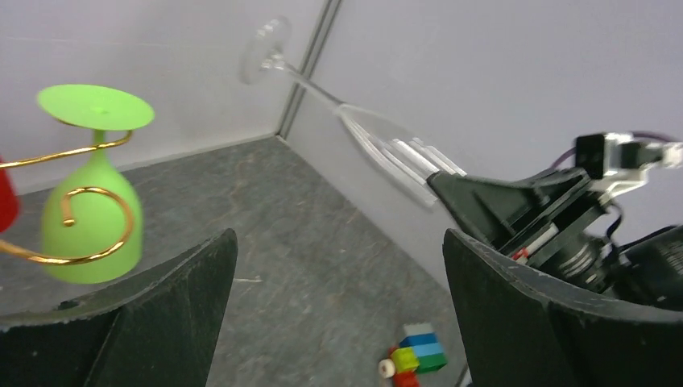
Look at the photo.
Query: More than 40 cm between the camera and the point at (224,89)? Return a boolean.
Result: True
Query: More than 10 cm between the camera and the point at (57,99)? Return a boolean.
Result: True
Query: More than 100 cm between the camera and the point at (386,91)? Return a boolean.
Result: False
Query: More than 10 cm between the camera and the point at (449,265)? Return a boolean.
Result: True
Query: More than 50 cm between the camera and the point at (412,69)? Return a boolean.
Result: True
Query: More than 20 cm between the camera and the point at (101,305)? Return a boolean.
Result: False
